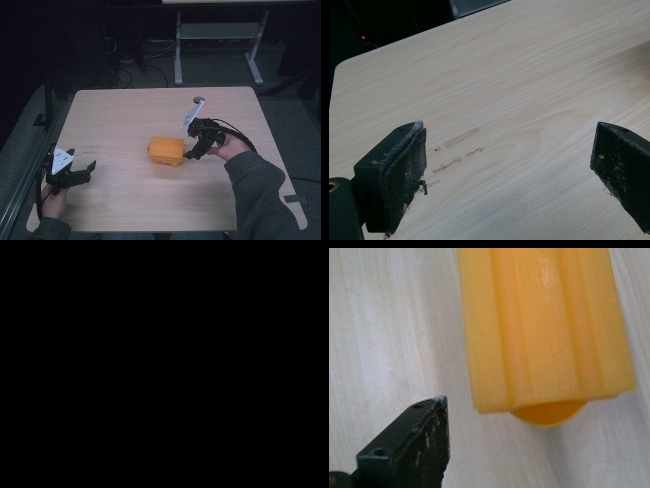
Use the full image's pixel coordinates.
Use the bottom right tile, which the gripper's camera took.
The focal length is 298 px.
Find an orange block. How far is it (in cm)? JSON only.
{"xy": [545, 317], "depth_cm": 13.2}
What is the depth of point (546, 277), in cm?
13.5
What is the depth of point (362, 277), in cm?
22.3
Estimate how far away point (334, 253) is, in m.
0.23
